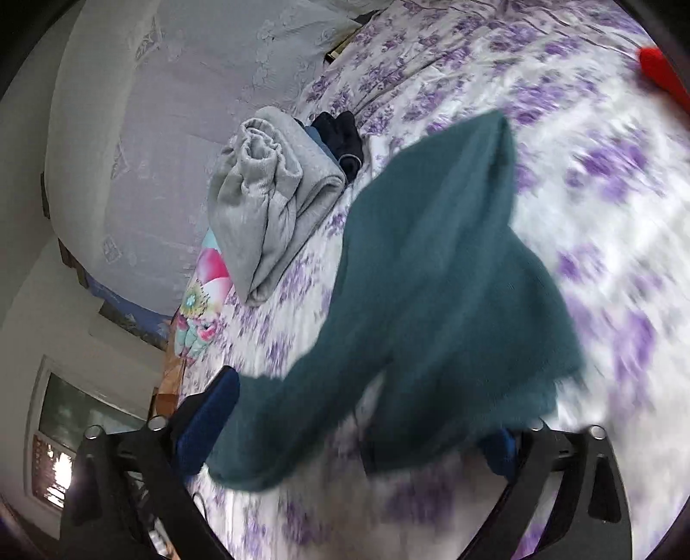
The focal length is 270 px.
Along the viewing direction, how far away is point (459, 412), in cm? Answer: 8.9 cm.
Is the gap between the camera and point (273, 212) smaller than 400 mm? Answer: Yep.
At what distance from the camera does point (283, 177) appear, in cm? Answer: 25.4 cm.
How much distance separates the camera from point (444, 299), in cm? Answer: 10.9 cm.
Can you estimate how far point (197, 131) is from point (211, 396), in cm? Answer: 76.6 cm.
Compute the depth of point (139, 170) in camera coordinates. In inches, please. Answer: 23.8 in.
